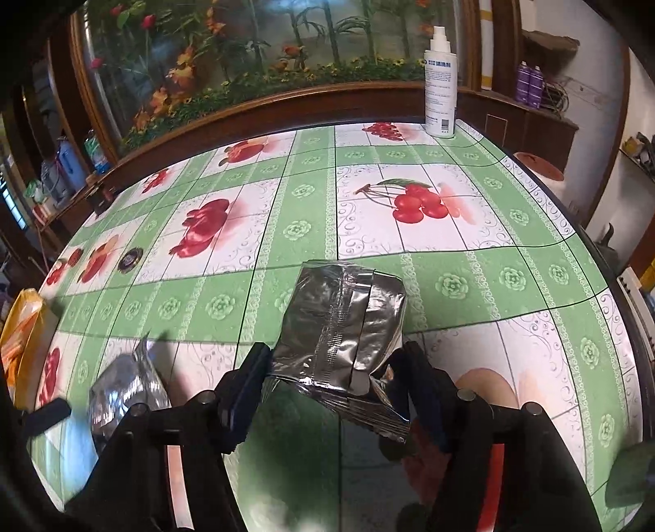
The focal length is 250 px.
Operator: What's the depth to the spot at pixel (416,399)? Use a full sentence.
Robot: Measured from the camera, the spot at pixel (416,399) is 84 millimetres away.
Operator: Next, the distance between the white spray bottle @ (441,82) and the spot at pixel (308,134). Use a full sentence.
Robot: The estimated distance from the spot at pixel (308,134) to the white spray bottle @ (441,82) is 212 millimetres.
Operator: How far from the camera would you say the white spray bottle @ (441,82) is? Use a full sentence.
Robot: Seen from the camera, the white spray bottle @ (441,82) lies at a depth of 230 millimetres.
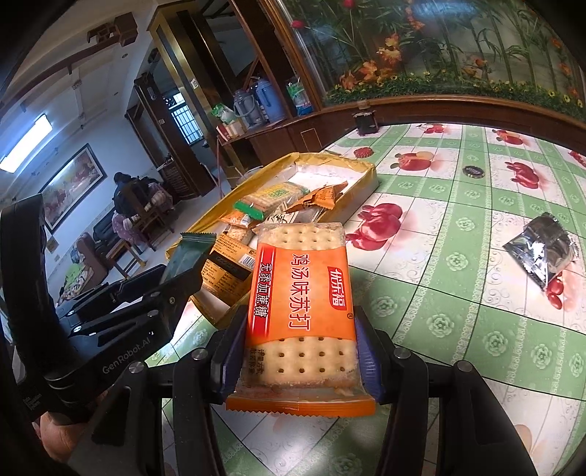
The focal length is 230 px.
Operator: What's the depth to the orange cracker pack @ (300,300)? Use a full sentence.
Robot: Measured from the camera, the orange cracker pack @ (300,300) is 111 millimetres away.
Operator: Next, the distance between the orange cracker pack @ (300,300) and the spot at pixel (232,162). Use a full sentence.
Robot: The estimated distance from the spot at pixel (232,162) to the orange cracker pack @ (300,300) is 2302 millimetres.
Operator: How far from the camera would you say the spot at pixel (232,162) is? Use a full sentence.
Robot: Seen from the camera, the spot at pixel (232,162) lies at a depth of 2097 millimetres.
